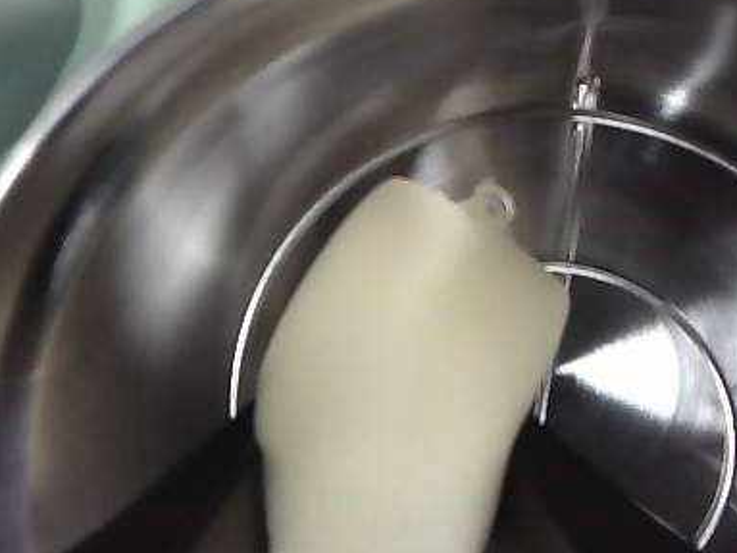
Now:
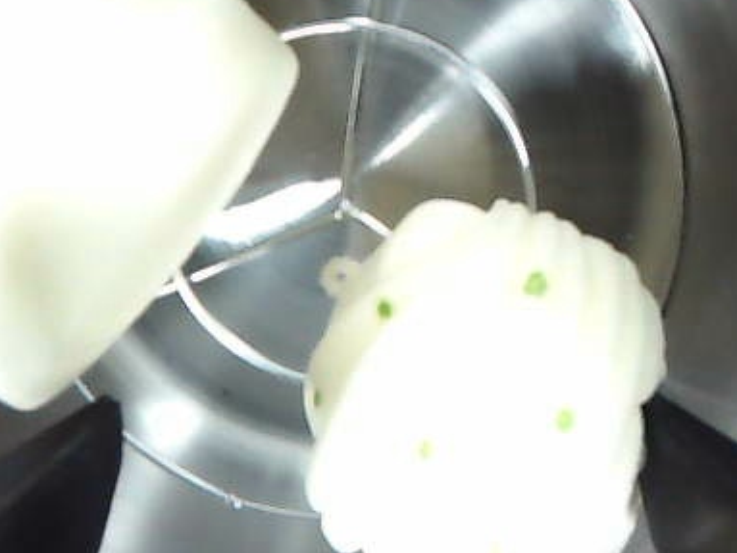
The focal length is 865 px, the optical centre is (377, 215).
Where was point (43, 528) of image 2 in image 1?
on the gripper
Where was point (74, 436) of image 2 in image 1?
on the gripper
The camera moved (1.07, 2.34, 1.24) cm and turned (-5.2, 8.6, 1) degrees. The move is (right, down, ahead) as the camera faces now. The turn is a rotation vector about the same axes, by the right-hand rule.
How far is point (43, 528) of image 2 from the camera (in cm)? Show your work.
Match in image 1: it moves with the camera, so can't triangulate
Estimated depth ≈ 9.9 cm
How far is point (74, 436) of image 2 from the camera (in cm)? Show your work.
Match in image 1: it moves with the camera, so can't triangulate
Estimated depth ≈ 10.7 cm
